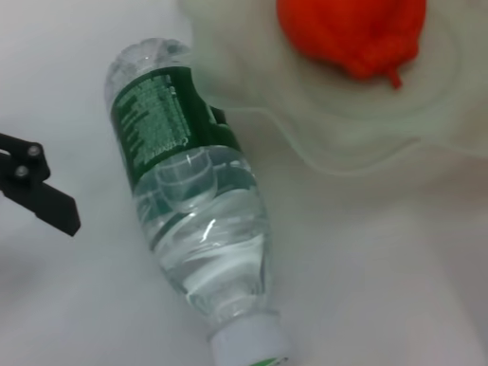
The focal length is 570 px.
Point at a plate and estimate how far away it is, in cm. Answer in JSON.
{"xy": [337, 134], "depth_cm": 30.6}
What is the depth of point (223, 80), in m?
0.305
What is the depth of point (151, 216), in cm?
24.9
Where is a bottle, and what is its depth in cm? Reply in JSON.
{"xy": [195, 218], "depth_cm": 24.0}
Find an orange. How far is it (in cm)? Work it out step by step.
Location: (351, 9)
Edges: (280, 25), (423, 25)
Size in the image = 423 - 280 = 143 px
Actual size ≈ 7.5 cm
Depth = focal length * actual size / size in the image = 570 * 7.5 / 143 = 29.9 cm
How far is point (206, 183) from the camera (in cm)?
24.7
